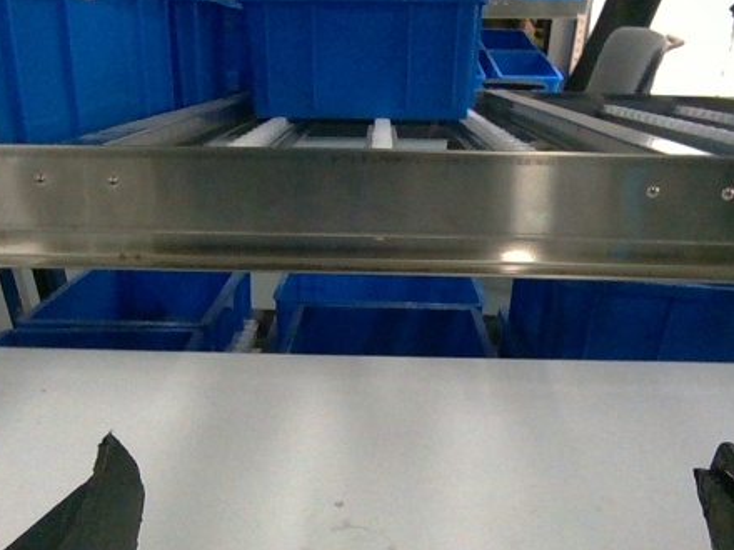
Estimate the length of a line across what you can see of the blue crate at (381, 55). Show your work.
Physical size ≈ 31.0 cm
Opposite edges: (251, 55), (476, 55)
Apparent size = 476 - 251 = 225 px
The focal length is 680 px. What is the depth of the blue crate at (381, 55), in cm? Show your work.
Depth = focal length * physical size / apparent size = 680 * 31.0 / 225 = 93.7 cm
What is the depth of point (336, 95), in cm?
95.0
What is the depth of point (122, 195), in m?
0.52
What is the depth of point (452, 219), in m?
0.53
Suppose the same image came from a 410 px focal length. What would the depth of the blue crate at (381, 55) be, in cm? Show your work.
Depth = focal length * physical size / apparent size = 410 * 31.0 / 225 = 56.5 cm
